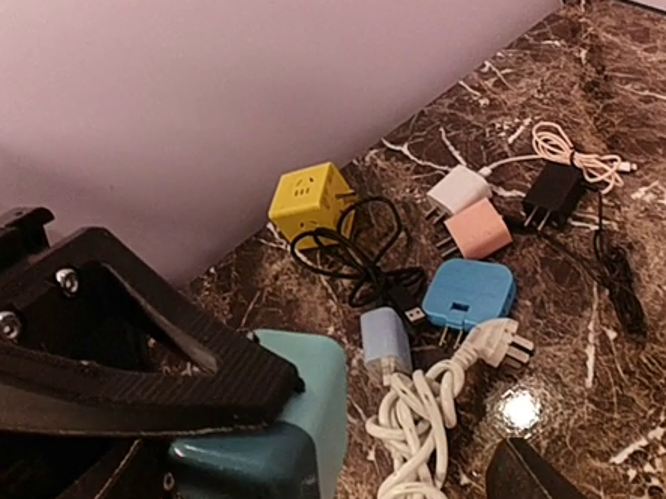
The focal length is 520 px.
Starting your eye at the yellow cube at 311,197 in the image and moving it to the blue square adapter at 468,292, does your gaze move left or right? right
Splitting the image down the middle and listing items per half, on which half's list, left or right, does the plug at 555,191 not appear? left
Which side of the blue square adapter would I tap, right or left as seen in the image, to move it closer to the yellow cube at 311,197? right
